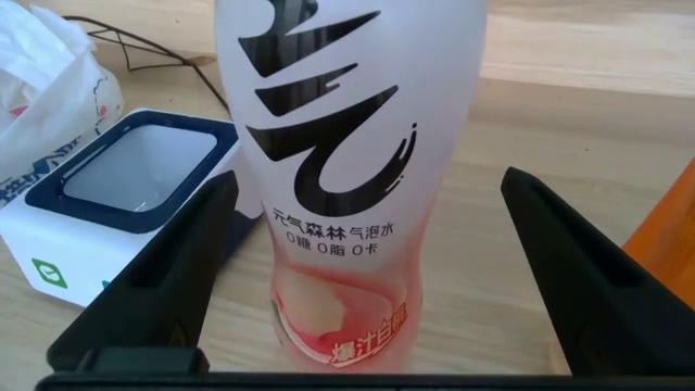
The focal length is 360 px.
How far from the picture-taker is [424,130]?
7.7 centimetres

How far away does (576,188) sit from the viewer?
288 millimetres

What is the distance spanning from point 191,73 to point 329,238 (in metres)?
0.489

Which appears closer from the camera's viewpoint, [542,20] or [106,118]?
[106,118]

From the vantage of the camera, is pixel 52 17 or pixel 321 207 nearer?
pixel 321 207

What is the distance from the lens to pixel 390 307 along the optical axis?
4.75 inches

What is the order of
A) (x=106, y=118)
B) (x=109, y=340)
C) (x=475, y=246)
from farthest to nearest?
(x=106, y=118) > (x=475, y=246) > (x=109, y=340)

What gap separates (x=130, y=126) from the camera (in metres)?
0.225

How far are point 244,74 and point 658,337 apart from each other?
0.093 metres

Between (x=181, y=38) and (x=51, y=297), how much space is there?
0.472m

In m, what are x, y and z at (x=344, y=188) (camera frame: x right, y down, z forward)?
(-0.001, -0.002, 0.081)

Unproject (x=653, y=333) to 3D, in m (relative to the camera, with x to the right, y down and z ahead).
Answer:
(0.057, 0.025, 0.066)

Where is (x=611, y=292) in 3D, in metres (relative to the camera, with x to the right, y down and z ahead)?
(0.056, 0.020, 0.075)

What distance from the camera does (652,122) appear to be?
0.374 meters

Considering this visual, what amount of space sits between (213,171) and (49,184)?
87 mm

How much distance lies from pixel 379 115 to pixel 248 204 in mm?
169

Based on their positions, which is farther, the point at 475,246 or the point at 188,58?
the point at 188,58

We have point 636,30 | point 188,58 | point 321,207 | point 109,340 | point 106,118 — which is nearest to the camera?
point 109,340

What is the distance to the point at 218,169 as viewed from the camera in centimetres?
18.9

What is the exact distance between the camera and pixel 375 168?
0.258ft

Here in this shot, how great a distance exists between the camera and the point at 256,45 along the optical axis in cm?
6.5

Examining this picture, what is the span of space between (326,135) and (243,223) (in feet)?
0.544

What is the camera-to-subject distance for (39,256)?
0.583ft
